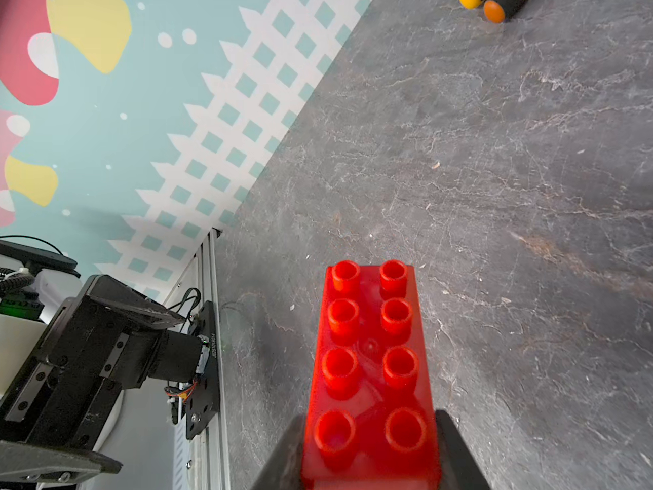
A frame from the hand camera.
How far away from the viewer does the spot at 628,350 sit? Give it in mm.

152

Depth of the spot at 443,260 from the viewer? Give it in mm.

262

Along the camera's optical axis, how much farther is the spot at 112,236 than the spot at 582,171? Give it in mm.

522

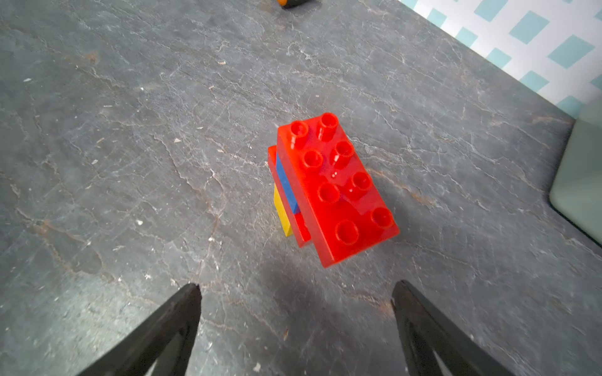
How far away from the viewer does the spot at 241,227 sit? Give it in mm.

176

Depth of the spot at 171,12 from the viewer? Give it in mm.

285

Along the camera's optical axis, how much farther is the spot at 481,149 than the spot at 357,233? Give it in mm.

166

